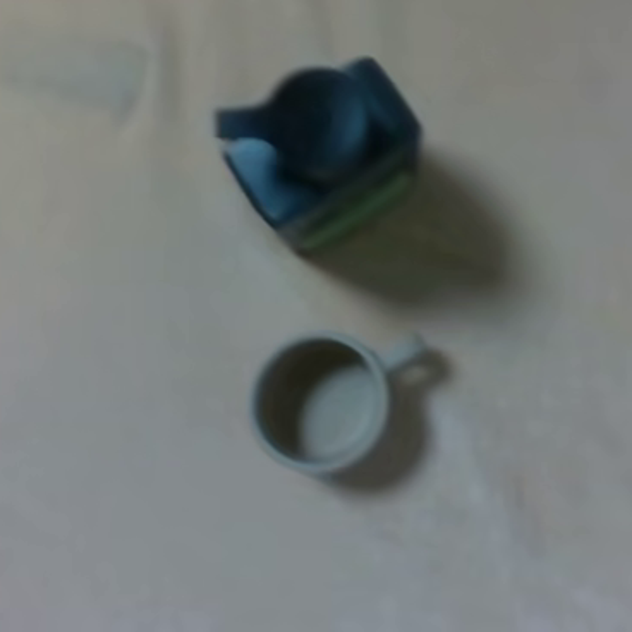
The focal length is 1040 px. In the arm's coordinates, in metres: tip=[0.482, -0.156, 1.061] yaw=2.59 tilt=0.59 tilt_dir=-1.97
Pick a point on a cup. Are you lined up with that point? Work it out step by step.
Cup: at (323, 402)
Spot straight below the gripper: (388, 431)
Gap right in the picture ~ -0.027 m
Gap up in the picture ~ 0.011 m
Picture right, in the arm's axes = (cos(yaw), sin(yaw)) = (cos(2.59), sin(2.59)) = (-0.852, 0.524)
Picture up, in the arm's axes = (-sin(yaw), cos(yaw)) = (-0.524, -0.852)
Move = gap right * picture right + gap up * picture up = -0.027 * (-0.852, 0.524) + 0.011 * (-0.524, -0.852) = (0.017, -0.024) m
Goal = tip + move = (0.482, -0.156) + (0.017, -0.024) = (0.499, -0.180) m
Distance to move = sqrt(0.017**2 + (-0.024)**2) = 0.029 m
Lined up (within 0.02 m)? 0.029 >= 0.02, so no
